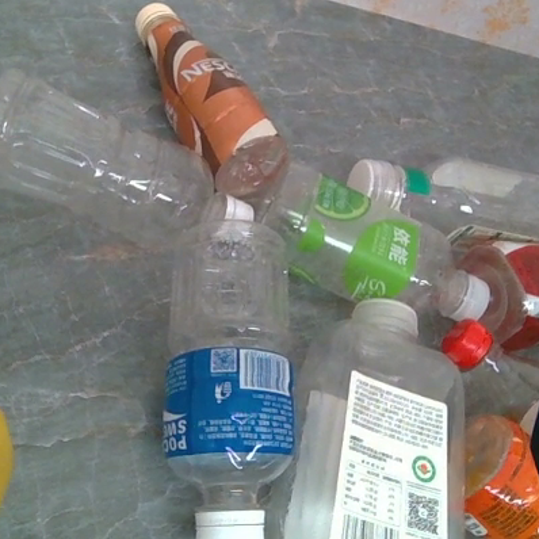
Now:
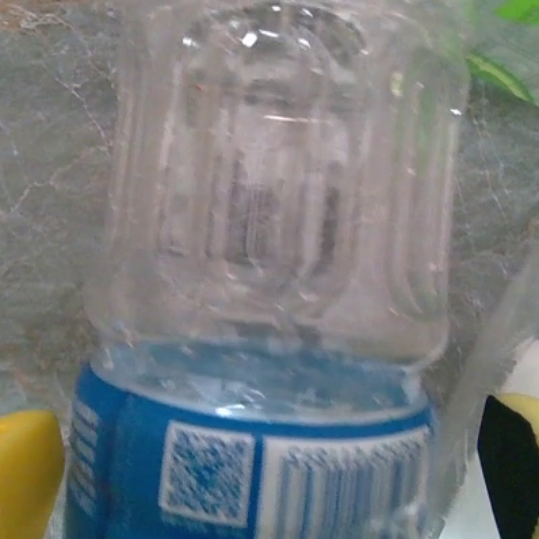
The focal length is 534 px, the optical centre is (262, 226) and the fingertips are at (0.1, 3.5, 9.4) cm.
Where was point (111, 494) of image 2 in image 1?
[193, 378]
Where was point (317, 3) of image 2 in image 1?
[238, 241]
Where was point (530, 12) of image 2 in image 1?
[305, 248]
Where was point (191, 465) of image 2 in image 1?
[219, 357]
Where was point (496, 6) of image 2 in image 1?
[295, 246]
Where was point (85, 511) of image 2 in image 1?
[183, 389]
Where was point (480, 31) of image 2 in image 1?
[291, 254]
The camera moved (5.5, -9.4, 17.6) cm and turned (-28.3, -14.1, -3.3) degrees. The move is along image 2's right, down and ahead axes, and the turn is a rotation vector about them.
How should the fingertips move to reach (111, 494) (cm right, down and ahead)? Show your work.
Match in image 1: (193, 378)
Lens distortion: small
Without the rotation = (193, 378) rotated by (28.3, 14.1, 3.3) degrees = (327, 107)
Shift in y = 107 − 494 = -387 px
Pixels from centre = 107 − 226 = -119 px
Depth = (focal length × move down − pixels from centre × move ahead) / shift = (534 × (-9.4) − (-119) × 17.6) / (-387) = (-5019.6 − (-2094.4)) / (-387) = -2925.2 / (-387) = 7.6 cm
Right of the camera = (x − centre x) × depth / focal length = (111 − 262) × 7.6 / 534 = -2.1 cm
Down from the camera = (y − centre y) × depth / focal length = (494 − 226) × 7.6 / 534 = 3.8 cm
From the fingertips = (right, down, depth) − fingertips = (-2.1, 3.8, 7.6) − (0.1, 3.5, 9.4) = (-2.2, 0.3, -1.8) cm
Would closing now pinch that exact spot? maybe
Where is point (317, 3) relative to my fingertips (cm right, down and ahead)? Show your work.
Match in image 1: (238, 241)
Lens distortion: small
Without the rotation = (238, 241) rotated by (28.3, 14.1, 3.3) degrees = (387, -44)
Shift in x = 387 − 317 = 70 px
Pixels from centre = 387 − 262 = 125 px
Depth = (focal length × move right − pixels from centre × move ahead) / shift = (534 × 5.5 − 125 × 17.6) / 70 = (2937 − 2200) / 70 = 737 / 70 = 10.5 cm
Right of the camera = (x − centre x) × depth / focal length = (317 − 262) × 10.5 / 534 = 1.1 cm
Down from the camera = (y − centre y) × depth / focal length = (3 − 226) × 10.5 / 534 = -4.4 cm
From the fingertips = (right, down, depth) − fingertips = (1.1, -4.4, 10.5) − (0.1, 3.5, 9.4) = (1.0, -7.9, 1.1) cm
Would closing now pinch that exact spot? no
